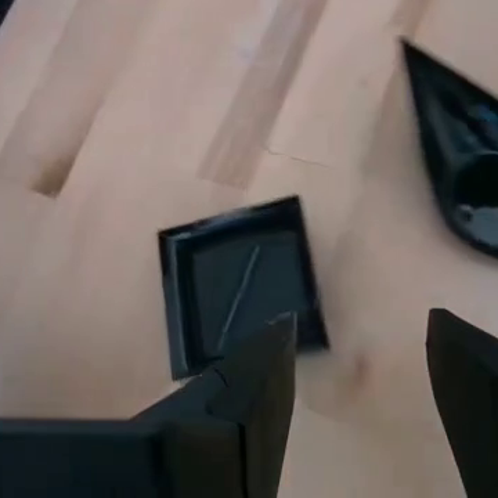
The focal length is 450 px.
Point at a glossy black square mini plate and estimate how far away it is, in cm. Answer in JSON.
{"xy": [237, 260], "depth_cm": 18.8}
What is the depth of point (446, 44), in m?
0.206
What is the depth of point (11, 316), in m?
0.212
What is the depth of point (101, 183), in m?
0.221
